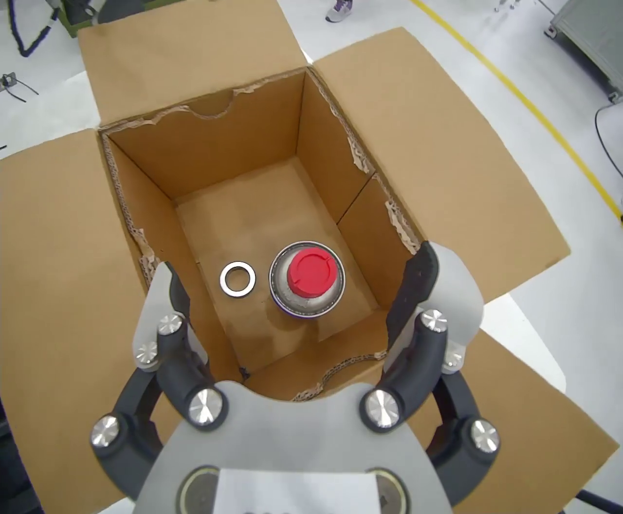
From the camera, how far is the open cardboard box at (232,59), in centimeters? about 24.3 cm
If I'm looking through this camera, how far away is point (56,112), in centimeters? about 39.8 cm
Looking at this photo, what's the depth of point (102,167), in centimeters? about 20.4 cm
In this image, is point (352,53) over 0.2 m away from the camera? yes
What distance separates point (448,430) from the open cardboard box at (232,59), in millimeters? about 335 mm
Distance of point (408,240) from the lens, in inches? about 8.6 in
